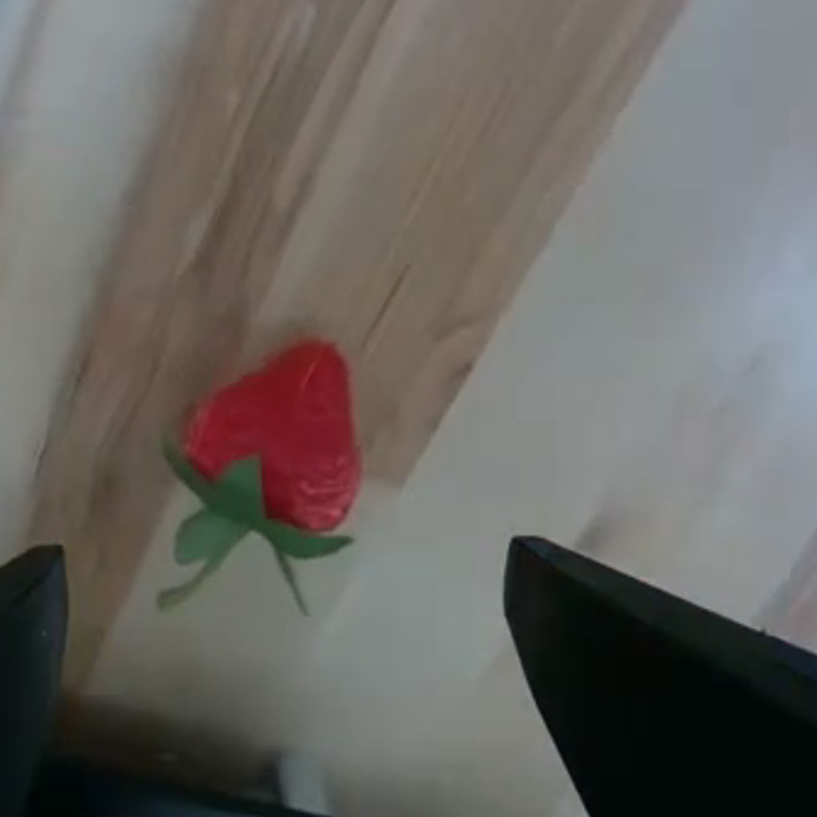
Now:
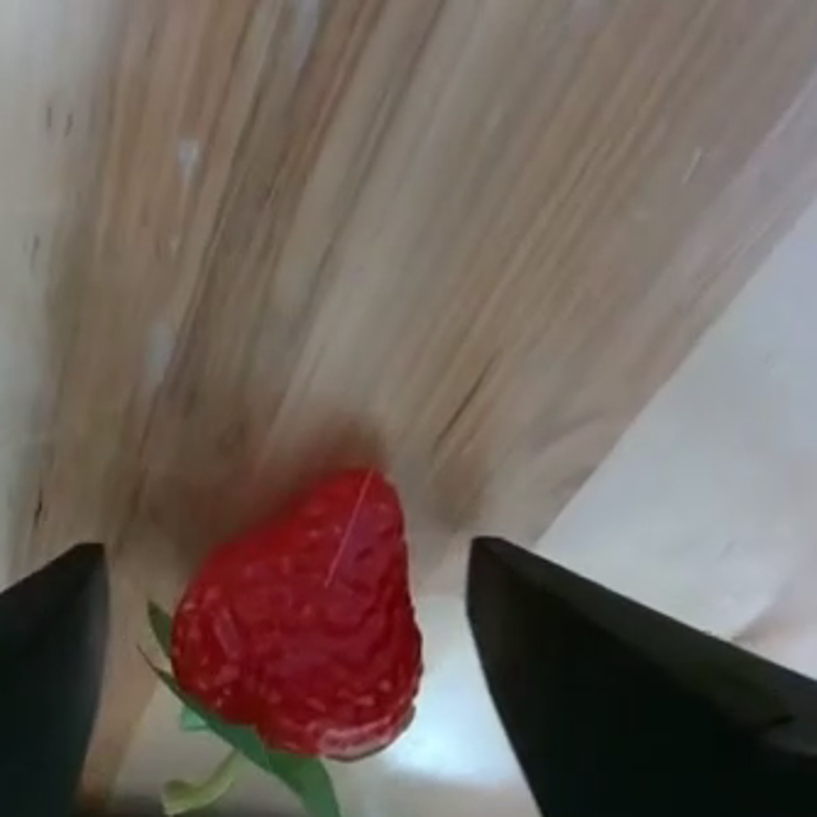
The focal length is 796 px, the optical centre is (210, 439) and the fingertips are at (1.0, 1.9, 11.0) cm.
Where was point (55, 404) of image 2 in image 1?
[115, 276]
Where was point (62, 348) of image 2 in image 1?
[128, 230]
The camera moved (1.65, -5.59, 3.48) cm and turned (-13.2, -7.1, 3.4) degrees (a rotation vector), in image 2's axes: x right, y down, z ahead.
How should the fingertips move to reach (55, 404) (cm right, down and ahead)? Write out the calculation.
In image 1: (115, 276)
Lens distortion: small
Without the rotation = (115, 276) rotated by (13.2, 7.1, -3.4) degrees = (195, 77)
Disparity in y = 77 - 404 = -327 px
Pixels from centre = 77 - 439 = -362 px
Depth = (focal length * move down - pixels from centre * move ahead) / disparity = (796 * (-5.59) - (-362) * 3.48) / (-327) = (-4449.64 - (-1259.76)) / (-327) = -3189.88 / (-327) = 9.8 cm
Right of the camera = (x - centre x) * depth / focal length = (55 - 210) * 9.8 / 796 = -1.9 cm
Down from the camera = (y - centre y) * depth / focal length = (404 - 439) * 9.8 / 796 = -0.4 cm
Offset = (right, down, depth) - fingertips = (-1.9, -0.4, 9.8) - (1.0, 1.9, 11.0) = (-2.9, -2.3, -1.2) cm
If I closed now, would that point be between the fingertips? no
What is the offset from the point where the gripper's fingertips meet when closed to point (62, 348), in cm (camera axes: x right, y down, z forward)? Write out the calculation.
In image 1: (128, 230)
Lens distortion: small
Without the rotation = (128, 230) rotated by (13.2, 7.1, -3.4) degrees = (205, 22)
Disparity in y = 22 - 348 = -326 px
Pixels from centre = 22 - 439 = -417 px
Depth = (focal length * move down - pixels from centre * move ahead) / disparity = (796 * (-5.59) - (-417) * 3.48) / (-326) = (-4449.64 - (-1451.16)) / (-326) = -2998.48 / (-326) = 9.2 cm
Right of the camera = (x - centre x) * depth / focal length = (62 - 210) * 9.2 / 796 = -1.7 cm
Down from the camera = (y - centre y) * depth / focal length = (348 - 439) * 9.2 / 796 = -1.1 cm
Offset = (right, down, depth) - fingertips = (-1.7, -1.1, 9.2) - (1.0, 1.9, 11.0) = (-2.7, -3.0, -1.8) cm
If I closed now, would that point be between the fingertips? no
